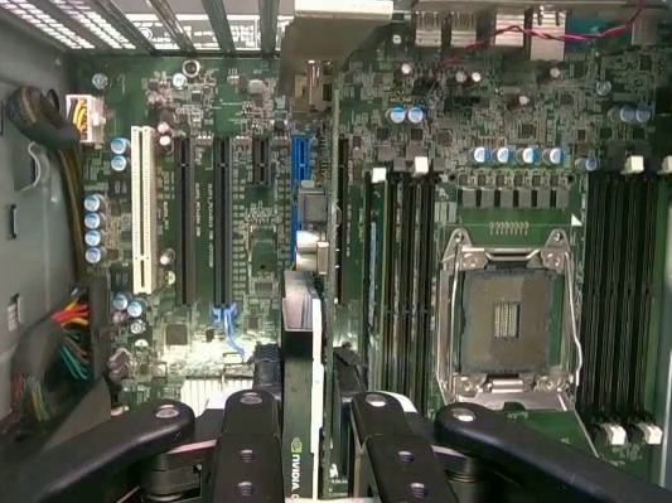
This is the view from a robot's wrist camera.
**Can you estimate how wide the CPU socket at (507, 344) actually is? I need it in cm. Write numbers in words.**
eight centimetres

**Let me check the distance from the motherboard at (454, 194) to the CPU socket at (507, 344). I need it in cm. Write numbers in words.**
nine centimetres

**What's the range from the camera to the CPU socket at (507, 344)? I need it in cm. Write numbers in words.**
twenty-eight centimetres

